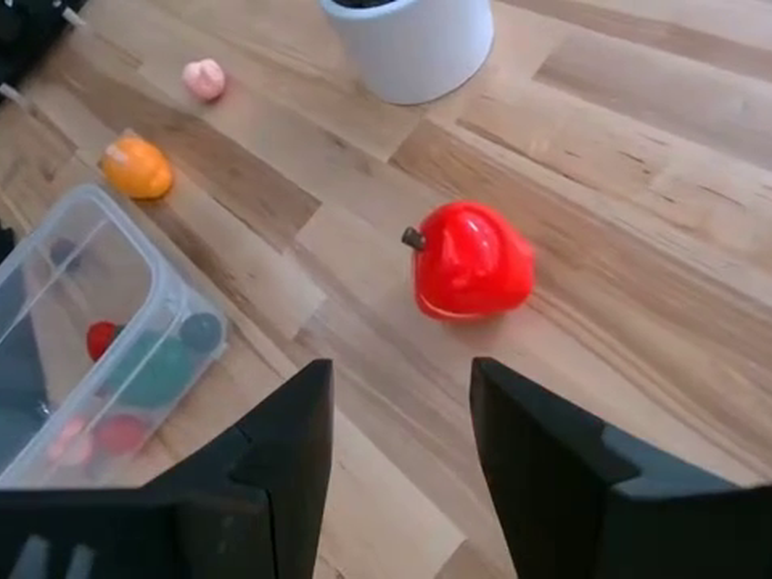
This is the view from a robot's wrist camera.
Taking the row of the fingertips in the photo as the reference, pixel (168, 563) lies below it.
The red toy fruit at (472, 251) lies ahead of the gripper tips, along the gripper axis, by 131 millimeters.
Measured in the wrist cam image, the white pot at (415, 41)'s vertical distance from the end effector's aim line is 85 millimeters up.
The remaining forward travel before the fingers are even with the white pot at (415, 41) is 229 millimeters.
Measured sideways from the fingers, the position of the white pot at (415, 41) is 22 millimeters right.
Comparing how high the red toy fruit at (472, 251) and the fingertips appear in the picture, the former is higher.
